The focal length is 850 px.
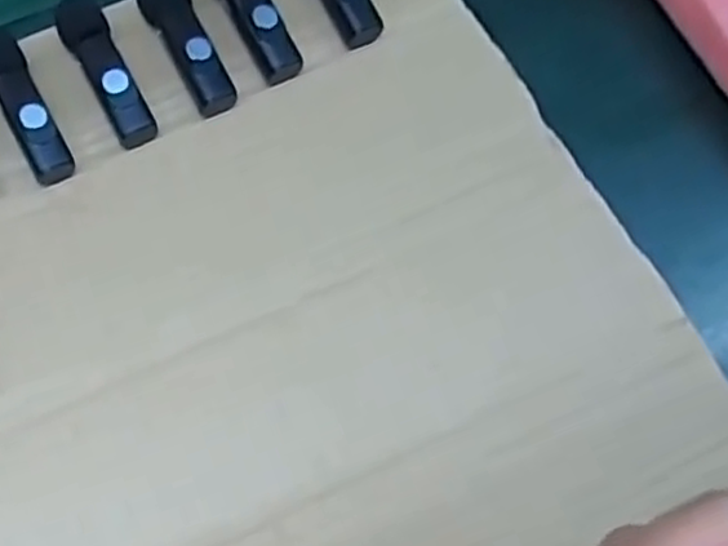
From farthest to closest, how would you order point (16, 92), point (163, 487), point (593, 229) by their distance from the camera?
point (593, 229), point (16, 92), point (163, 487)

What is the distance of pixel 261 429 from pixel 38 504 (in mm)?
80

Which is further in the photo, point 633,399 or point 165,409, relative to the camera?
point 633,399

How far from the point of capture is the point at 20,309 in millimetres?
288

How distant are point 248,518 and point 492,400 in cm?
9.5

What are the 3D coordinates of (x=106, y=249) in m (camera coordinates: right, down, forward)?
(-0.096, -0.009, 0.306)

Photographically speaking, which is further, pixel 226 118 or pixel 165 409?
pixel 226 118

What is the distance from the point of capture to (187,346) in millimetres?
294

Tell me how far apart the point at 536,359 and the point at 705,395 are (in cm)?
6.0

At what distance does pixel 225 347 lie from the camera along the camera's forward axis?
0.30 meters

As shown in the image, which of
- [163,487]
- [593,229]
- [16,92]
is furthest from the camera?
[593,229]

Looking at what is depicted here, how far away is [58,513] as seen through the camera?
0.861 feet

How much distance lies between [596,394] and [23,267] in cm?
20.9

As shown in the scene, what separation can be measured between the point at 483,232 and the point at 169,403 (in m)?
0.13

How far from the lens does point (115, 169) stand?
1.039 feet

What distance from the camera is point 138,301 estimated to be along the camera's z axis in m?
0.30

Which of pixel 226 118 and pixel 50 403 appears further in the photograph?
pixel 226 118

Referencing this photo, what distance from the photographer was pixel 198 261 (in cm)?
30.8

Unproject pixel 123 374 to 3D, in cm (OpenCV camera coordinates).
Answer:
(-8.3, 3.5, 28.4)

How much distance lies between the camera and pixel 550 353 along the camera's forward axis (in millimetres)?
322

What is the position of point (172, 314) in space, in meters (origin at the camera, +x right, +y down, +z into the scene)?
(-0.069, 0.015, 0.298)

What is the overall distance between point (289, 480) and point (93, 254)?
4.29 inches

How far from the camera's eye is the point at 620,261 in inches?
13.45
